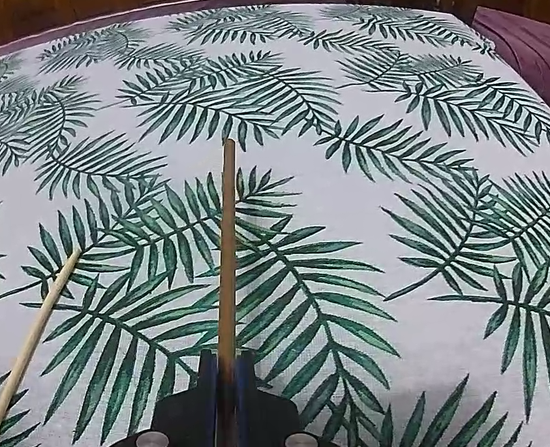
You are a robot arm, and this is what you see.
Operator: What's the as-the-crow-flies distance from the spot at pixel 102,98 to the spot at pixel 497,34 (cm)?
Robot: Straight line: 77.2 cm.
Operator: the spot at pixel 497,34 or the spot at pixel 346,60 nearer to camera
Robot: the spot at pixel 346,60
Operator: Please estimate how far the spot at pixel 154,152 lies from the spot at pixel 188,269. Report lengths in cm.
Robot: They're about 11.2 cm apart.
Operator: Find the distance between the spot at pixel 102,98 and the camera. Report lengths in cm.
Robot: That's 34.6 cm.
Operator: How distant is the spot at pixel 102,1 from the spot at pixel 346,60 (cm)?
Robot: Roughly 105.5 cm in a straight line.
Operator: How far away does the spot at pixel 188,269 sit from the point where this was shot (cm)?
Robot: 19.6 cm or so.
